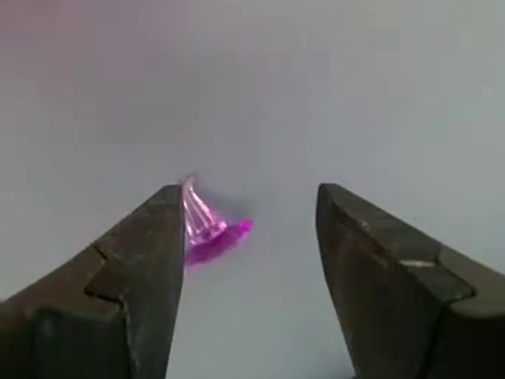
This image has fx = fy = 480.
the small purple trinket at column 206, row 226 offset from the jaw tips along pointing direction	2.4 centimeters
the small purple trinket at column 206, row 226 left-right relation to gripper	Left
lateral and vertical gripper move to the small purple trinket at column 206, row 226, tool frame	Left 1.2 centimeters, down 2.1 centimeters
